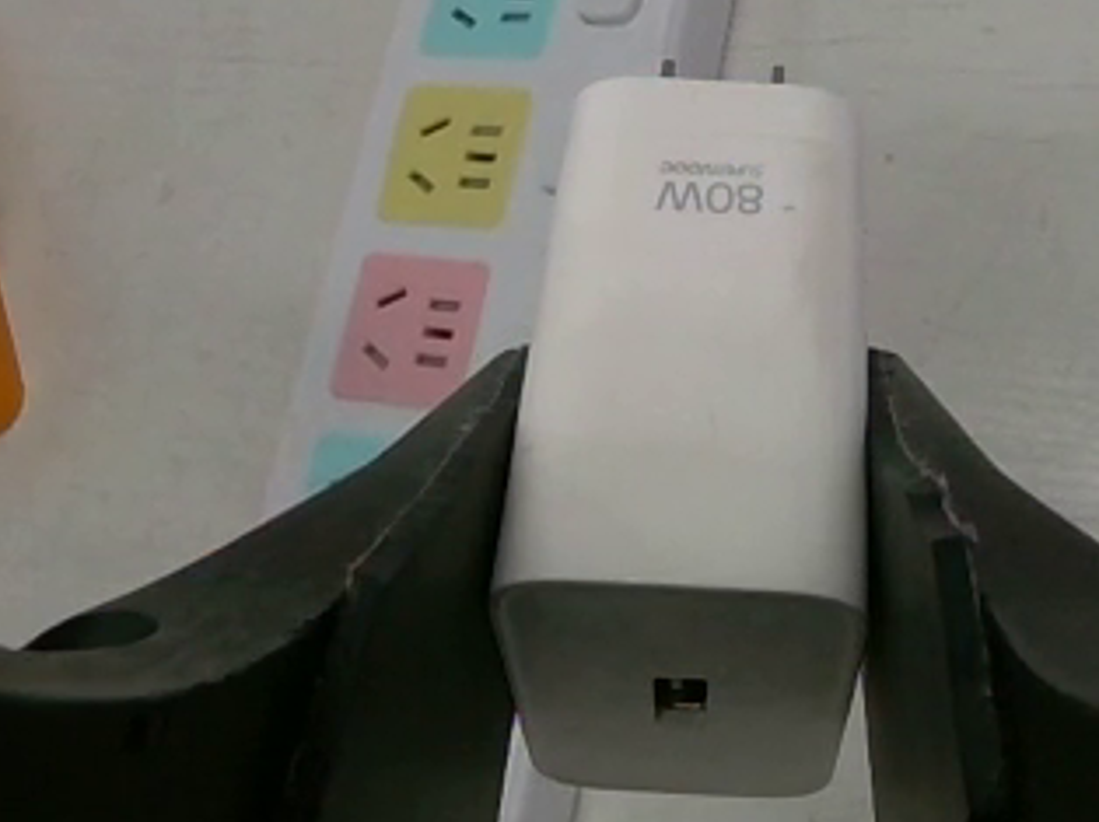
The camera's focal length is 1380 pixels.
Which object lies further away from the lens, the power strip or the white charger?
The power strip, by depth.
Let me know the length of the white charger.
Looks like 7 cm.
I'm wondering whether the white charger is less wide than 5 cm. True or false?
True.
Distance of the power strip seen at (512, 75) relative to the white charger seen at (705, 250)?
That's roughly 20 cm.
